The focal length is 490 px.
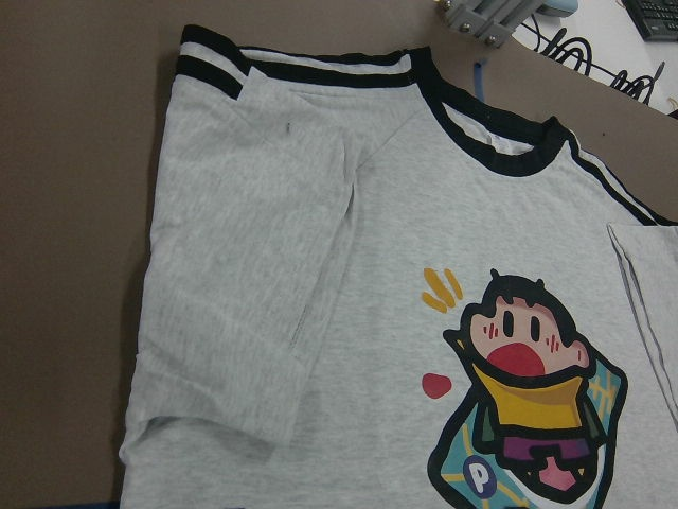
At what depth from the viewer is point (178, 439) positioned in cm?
22.6

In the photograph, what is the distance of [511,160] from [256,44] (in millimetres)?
232

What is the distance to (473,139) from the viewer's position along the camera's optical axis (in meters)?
0.408

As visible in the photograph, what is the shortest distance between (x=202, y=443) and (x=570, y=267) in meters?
0.331

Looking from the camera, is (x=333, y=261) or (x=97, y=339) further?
(x=333, y=261)

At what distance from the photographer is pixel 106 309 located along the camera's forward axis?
0.765 feet

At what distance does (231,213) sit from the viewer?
0.915 ft

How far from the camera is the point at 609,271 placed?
445 mm

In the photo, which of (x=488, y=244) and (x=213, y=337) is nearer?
(x=213, y=337)

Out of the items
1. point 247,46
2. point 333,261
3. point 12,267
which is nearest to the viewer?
point 12,267

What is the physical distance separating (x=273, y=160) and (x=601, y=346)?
30.3 cm

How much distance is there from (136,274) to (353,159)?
6.41 inches

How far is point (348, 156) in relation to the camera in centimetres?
33.7

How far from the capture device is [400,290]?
321 mm

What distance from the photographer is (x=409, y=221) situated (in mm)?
345

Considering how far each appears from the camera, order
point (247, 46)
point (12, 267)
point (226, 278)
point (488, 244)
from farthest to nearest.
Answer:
point (488, 244), point (247, 46), point (226, 278), point (12, 267)

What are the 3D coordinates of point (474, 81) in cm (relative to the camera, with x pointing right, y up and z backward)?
(12.1, 15.9, -44.4)

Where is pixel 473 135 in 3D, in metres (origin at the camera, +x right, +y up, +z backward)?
(0.111, 0.102, -0.411)

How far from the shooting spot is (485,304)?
35.4 cm

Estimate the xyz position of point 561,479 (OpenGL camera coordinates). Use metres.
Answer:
(0.151, -0.150, -0.333)

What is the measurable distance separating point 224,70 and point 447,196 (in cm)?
18.3

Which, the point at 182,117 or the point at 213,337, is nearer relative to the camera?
the point at 213,337

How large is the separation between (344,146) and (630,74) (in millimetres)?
783
